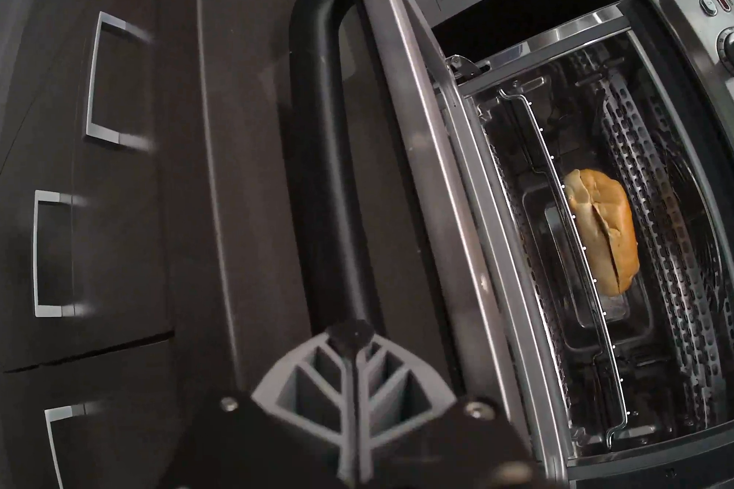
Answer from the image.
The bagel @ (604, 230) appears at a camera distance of 25.9 cm.
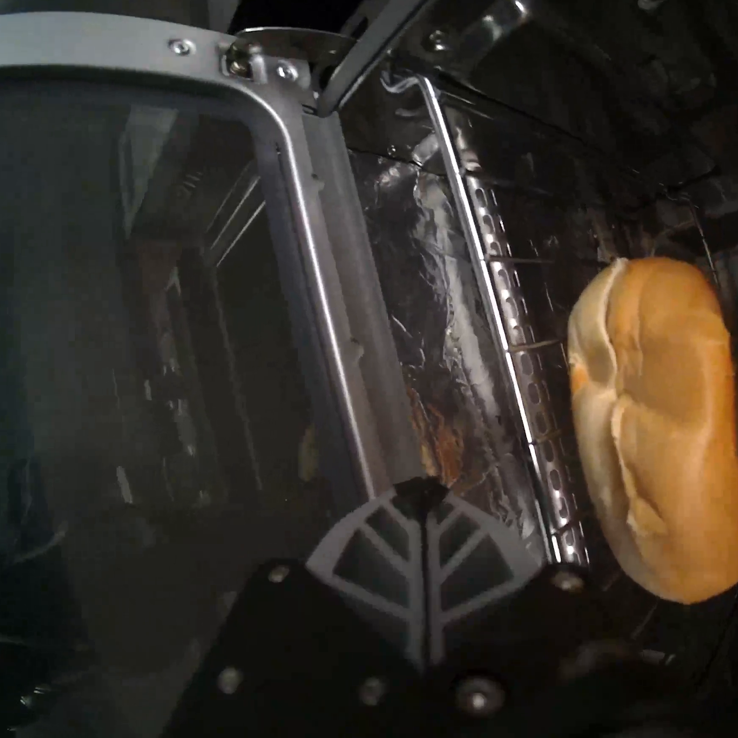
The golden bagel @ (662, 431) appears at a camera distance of 8.9 cm.
